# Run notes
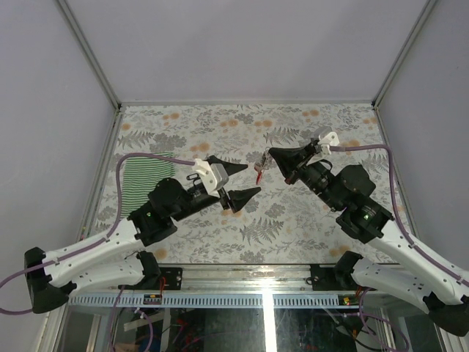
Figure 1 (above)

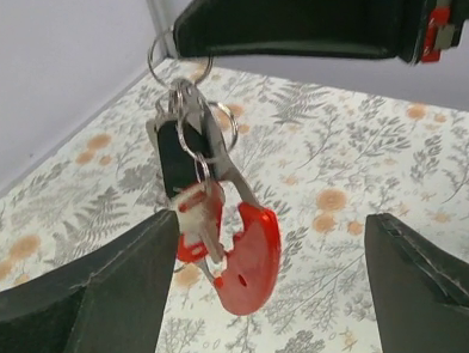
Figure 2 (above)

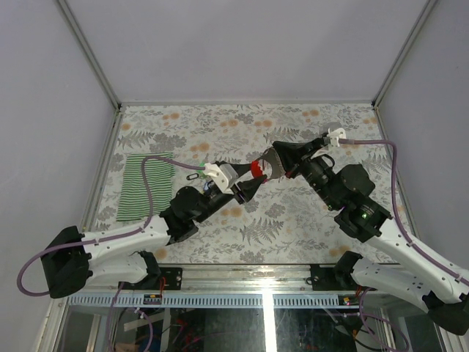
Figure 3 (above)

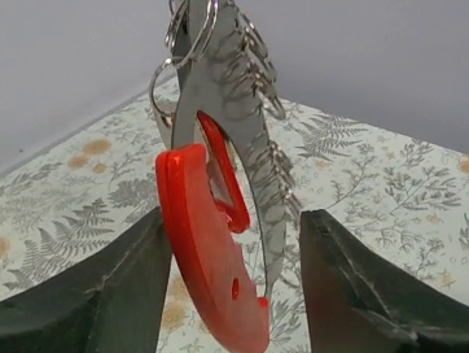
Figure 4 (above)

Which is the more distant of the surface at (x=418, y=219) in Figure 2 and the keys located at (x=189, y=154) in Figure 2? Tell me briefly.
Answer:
The surface at (x=418, y=219) in Figure 2, by depth.
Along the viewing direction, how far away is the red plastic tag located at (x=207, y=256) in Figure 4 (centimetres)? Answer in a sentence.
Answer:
It's roughly 13.4cm from the lens.
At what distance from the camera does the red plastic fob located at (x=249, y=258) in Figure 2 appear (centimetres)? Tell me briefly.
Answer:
19.7cm.
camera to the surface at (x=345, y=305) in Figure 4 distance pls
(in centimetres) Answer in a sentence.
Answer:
The depth is 8.6cm.
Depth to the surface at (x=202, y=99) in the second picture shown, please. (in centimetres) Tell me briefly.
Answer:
Roughly 17.9cm from the viewpoint.
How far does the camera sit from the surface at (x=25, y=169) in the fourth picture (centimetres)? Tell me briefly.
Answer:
Somewhere near 70.1cm.
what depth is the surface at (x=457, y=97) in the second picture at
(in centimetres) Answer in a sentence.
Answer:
That's 73.2cm.
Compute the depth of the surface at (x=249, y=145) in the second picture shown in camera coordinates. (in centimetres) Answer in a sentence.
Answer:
I'd say 71.3cm.
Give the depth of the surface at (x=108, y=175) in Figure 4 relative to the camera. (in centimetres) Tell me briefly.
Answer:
Roughly 67.8cm.
